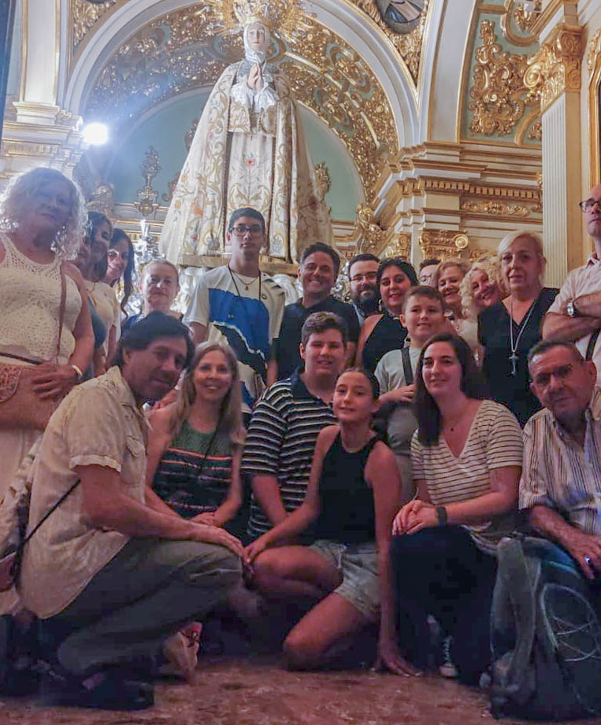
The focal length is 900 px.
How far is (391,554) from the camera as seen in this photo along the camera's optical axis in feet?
10.2

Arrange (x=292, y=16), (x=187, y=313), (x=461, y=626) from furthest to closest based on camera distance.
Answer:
(x=292, y=16) > (x=187, y=313) > (x=461, y=626)

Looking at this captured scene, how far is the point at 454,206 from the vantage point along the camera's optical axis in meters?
11.9

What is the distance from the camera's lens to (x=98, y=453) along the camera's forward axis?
2429mm

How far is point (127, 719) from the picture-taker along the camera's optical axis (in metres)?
2.31

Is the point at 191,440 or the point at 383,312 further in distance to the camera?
the point at 383,312

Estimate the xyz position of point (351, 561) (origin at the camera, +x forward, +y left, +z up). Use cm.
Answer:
(326, -18, -72)

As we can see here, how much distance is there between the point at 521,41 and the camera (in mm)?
11645

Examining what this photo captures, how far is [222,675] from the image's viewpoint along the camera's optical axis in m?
2.92

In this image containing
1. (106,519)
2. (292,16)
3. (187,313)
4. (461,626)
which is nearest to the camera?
(106,519)

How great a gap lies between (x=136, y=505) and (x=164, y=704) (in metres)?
0.55

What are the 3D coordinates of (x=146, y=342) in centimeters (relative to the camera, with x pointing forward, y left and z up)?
(261, 44, 6)

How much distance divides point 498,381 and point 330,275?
1.02m

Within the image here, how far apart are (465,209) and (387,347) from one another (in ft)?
26.9

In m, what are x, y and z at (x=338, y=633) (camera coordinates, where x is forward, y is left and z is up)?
(3.08, -0.13, -0.92)

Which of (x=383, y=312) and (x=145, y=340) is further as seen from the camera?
(x=383, y=312)

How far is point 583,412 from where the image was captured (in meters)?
2.93

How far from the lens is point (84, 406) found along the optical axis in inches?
97.9

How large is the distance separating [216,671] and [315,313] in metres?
1.45

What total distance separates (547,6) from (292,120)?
2.15m

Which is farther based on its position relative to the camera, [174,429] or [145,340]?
[174,429]

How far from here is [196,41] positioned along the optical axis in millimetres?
13143

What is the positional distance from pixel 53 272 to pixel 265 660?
1541mm
